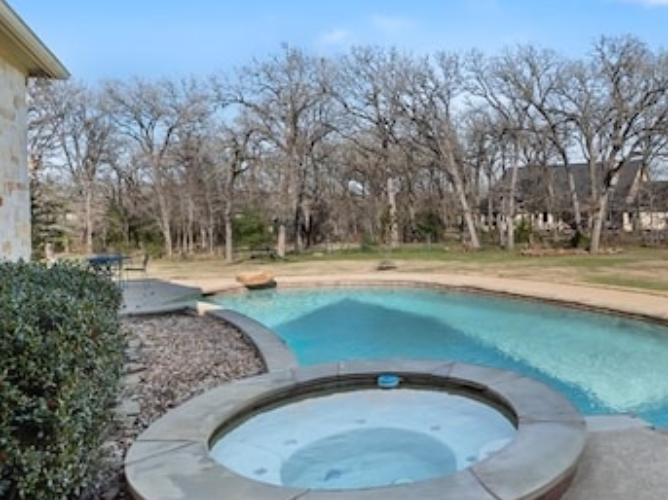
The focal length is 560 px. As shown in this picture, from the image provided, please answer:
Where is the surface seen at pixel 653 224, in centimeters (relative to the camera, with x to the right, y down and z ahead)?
(1961, -152, 3118)

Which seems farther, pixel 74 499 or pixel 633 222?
pixel 633 222

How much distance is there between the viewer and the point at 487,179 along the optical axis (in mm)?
26769

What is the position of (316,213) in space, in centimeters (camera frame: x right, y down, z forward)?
(-63, -174, 2615)

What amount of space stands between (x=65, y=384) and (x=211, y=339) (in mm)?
4591

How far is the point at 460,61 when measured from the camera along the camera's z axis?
22.4m

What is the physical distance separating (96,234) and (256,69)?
35.8ft

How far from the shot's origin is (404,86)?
22.6 m

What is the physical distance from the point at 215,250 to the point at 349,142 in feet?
25.9

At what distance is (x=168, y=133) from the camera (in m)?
26.1

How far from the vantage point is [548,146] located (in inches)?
946

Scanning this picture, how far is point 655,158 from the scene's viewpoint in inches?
937

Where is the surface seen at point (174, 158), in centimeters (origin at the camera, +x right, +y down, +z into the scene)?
(-671, -408, 2620)

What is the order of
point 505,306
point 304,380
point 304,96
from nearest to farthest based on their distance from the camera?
1. point 304,380
2. point 505,306
3. point 304,96

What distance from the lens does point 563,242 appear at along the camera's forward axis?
2465 cm

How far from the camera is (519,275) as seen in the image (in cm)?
1368

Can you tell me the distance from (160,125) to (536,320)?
21.2 m

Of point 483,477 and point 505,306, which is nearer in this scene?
point 483,477

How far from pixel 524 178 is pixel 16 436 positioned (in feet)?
89.7

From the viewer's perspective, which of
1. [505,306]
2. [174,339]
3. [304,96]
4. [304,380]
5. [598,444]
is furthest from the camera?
[304,96]

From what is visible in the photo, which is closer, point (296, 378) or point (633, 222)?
point (296, 378)

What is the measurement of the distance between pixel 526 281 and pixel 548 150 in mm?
14141
